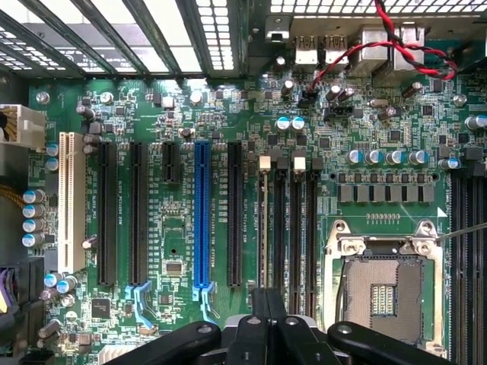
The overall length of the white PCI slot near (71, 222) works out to 8.5 centimetres.
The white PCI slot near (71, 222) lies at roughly 17.9 centimetres from the camera.
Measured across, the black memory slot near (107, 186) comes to 1.1 centimetres.
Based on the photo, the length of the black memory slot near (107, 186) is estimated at 8.9 centimetres.
